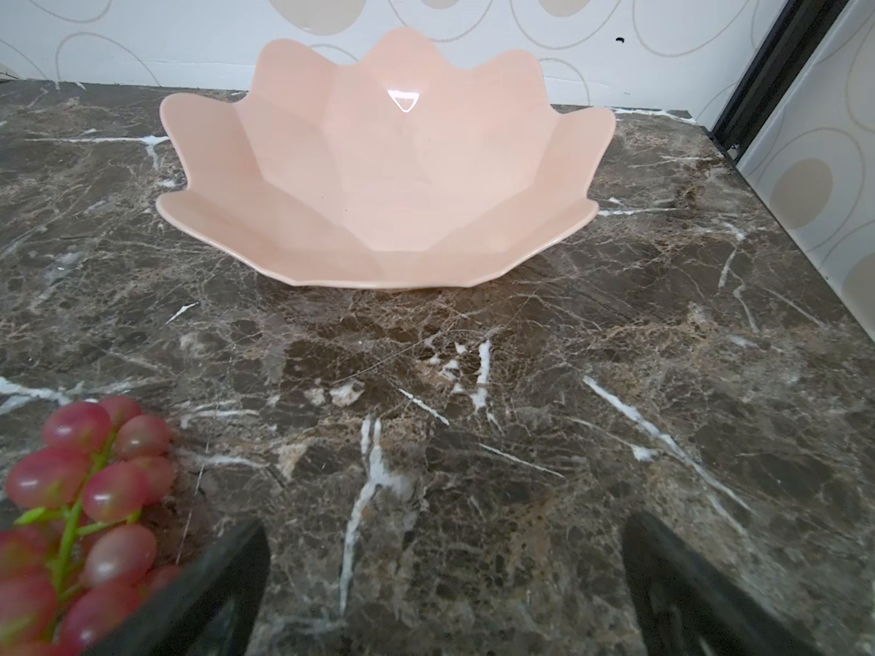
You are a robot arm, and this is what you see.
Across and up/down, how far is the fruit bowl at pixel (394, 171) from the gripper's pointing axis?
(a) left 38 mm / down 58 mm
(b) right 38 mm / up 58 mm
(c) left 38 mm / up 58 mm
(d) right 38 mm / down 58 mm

c

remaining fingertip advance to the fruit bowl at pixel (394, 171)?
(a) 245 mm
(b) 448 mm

a

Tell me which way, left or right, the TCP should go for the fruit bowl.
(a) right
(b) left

b

